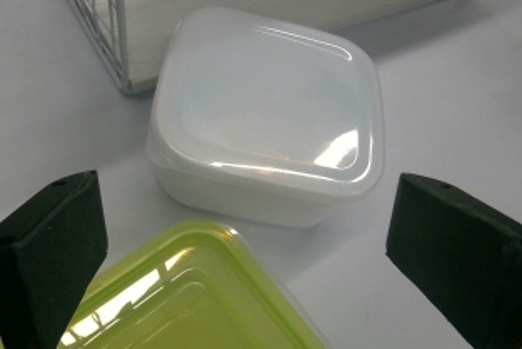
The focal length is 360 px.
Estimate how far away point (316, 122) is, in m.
0.191
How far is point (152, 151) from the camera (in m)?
0.175
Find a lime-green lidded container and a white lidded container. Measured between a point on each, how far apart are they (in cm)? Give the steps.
Lime-green lidded container: pixel (204, 334), depth ≈ 19.7 cm
White lidded container: pixel (271, 109), depth ≈ 19.0 cm
Gap across the image ≈ 12.6 cm
Depth gap = 19.7 - 19.0 = 0.7 cm
Distance = √(gap across the image² + depth gap²) = √(12.6² + 0.7²) = 12.6 cm
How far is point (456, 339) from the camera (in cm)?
22.5
